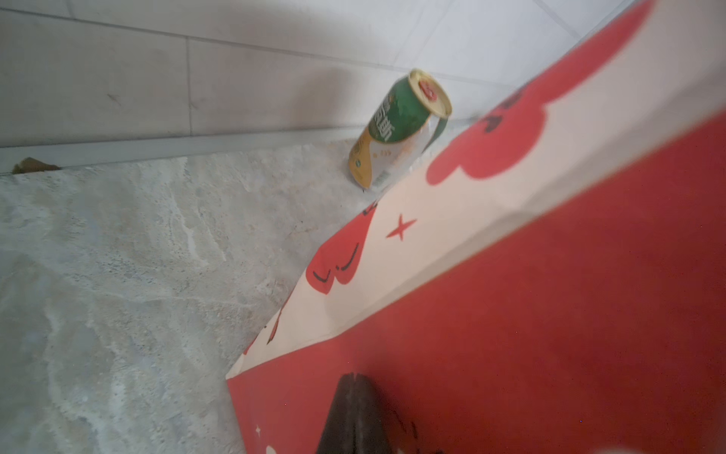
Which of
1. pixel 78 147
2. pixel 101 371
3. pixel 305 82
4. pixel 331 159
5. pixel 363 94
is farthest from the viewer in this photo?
pixel 363 94

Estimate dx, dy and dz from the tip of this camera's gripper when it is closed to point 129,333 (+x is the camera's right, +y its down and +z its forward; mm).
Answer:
(-139, 3, 66)

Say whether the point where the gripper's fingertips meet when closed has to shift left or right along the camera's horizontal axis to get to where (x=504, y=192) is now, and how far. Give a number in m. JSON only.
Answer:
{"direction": "right", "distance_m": 0.034}

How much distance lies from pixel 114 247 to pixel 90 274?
2.0cm

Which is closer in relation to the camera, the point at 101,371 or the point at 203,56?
the point at 101,371

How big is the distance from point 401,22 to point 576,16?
17.66 inches

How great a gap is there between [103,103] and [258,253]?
6.14 inches

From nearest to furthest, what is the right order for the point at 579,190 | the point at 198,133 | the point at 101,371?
1. the point at 579,190
2. the point at 101,371
3. the point at 198,133

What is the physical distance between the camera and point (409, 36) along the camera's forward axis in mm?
301

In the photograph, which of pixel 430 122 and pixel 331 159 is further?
pixel 331 159

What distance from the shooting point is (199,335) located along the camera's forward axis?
0.176m

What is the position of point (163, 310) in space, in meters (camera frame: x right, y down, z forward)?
(-0.128, 0.044, 0.172)

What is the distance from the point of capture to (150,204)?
19.6 cm

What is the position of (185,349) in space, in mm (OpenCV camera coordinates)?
(-111, 67, 169)

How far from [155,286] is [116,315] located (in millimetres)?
25

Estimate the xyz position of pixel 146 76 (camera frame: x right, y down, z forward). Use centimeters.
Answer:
(-15.6, -11.8, 19.4)

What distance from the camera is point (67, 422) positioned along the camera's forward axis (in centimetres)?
13.3

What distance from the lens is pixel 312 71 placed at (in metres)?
0.269

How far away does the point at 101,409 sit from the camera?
14.1cm

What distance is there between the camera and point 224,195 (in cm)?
22.6

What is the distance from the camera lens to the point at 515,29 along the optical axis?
40.7 cm

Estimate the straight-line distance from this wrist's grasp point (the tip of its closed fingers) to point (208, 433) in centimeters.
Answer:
12.4

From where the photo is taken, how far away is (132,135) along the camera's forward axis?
21.9 centimetres

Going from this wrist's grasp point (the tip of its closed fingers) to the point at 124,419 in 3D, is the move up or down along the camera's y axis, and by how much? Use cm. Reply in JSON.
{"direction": "down", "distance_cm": 4.4}

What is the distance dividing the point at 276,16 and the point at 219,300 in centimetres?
21.8

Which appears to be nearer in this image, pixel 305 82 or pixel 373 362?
pixel 373 362

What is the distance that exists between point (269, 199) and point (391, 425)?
0.694 ft
